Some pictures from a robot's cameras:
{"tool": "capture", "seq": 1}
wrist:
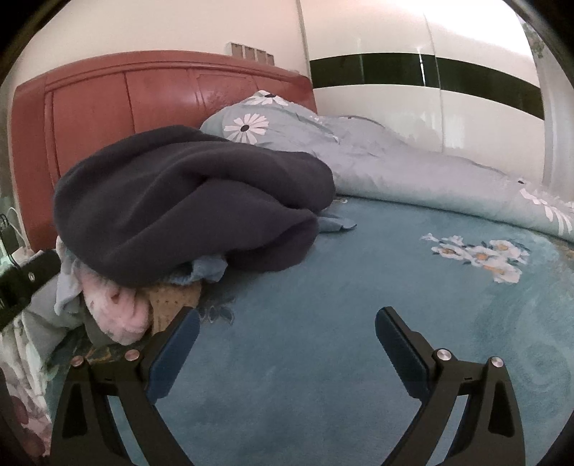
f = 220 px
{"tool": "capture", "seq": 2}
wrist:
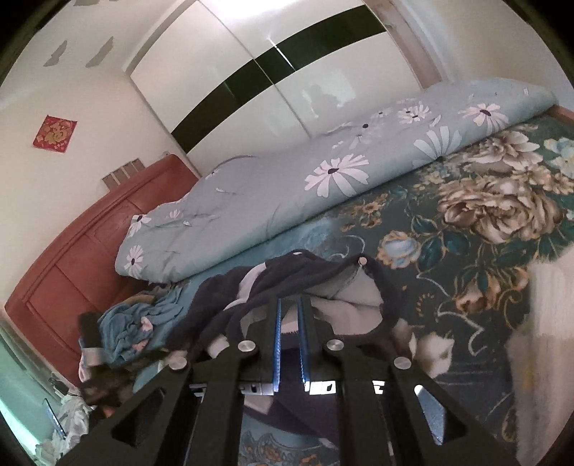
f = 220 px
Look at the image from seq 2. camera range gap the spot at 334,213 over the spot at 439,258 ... 10.3 inches.
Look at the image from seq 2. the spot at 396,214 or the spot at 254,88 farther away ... The spot at 254,88.
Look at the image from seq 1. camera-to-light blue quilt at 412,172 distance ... 18.6 inches.
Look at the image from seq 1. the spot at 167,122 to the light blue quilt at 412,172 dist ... 29.3 inches.
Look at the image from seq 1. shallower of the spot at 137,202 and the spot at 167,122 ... The spot at 137,202.
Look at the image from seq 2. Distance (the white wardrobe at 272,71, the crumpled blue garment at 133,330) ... 71.3 inches.
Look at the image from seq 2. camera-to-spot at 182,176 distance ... 62.4 inches.
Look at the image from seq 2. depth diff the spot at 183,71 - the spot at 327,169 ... 28.6 inches.
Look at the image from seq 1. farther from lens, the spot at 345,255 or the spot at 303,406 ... The spot at 345,255.
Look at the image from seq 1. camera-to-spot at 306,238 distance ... 12.2 inches.
